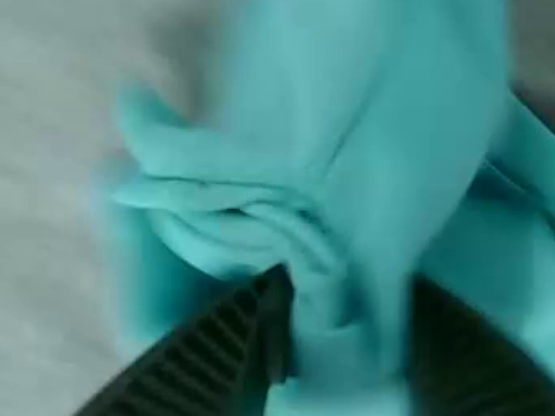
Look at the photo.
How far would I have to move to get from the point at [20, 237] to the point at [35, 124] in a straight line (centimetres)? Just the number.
3.9
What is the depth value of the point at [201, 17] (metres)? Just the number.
0.206
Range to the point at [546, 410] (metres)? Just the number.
0.093
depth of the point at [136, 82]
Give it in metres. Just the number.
0.217
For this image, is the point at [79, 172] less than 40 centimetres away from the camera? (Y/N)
Y
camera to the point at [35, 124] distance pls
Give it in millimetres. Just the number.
229
